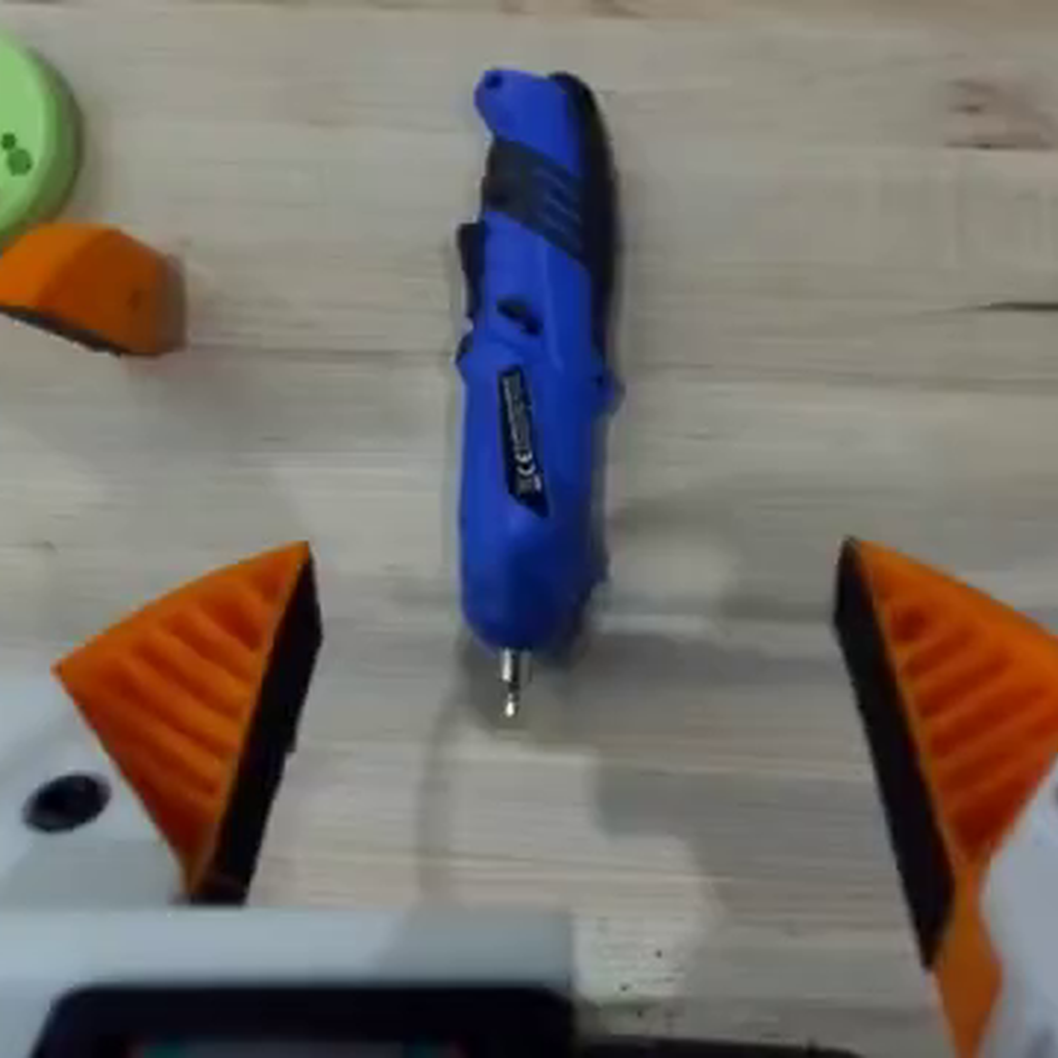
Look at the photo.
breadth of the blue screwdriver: 53 mm
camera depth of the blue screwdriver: 364 mm
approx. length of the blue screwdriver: 200 mm
